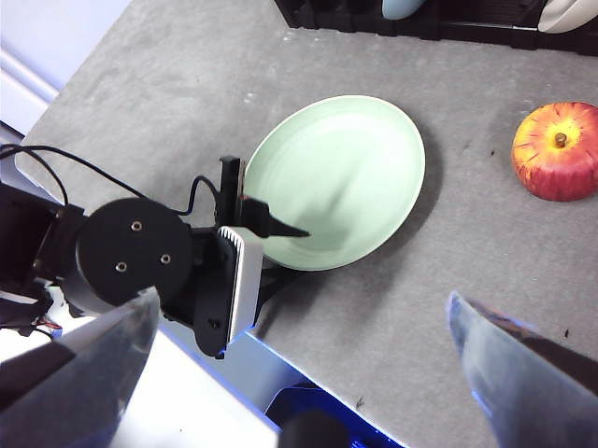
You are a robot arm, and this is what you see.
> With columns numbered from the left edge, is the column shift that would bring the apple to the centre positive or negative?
Negative
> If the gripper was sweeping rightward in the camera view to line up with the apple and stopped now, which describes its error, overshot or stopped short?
Stopped short
